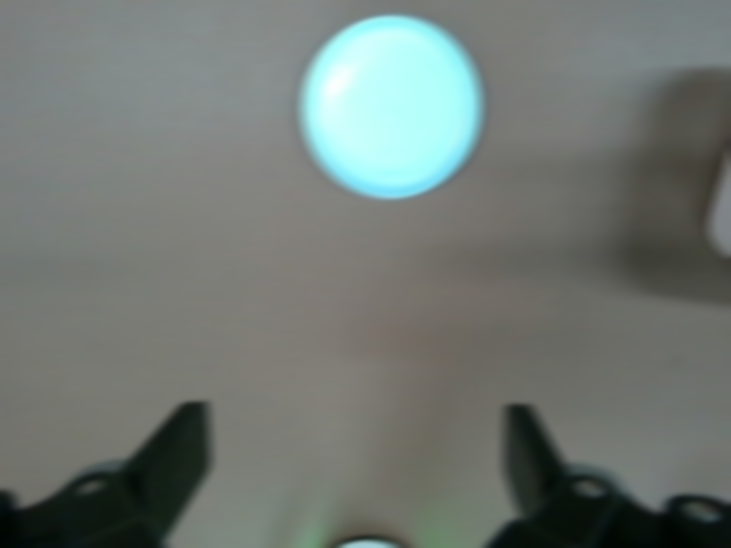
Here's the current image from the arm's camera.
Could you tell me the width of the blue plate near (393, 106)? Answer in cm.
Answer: I'd say 18.8 centimetres.
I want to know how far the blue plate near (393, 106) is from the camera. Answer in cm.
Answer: Somewhere near 53.6 centimetres.
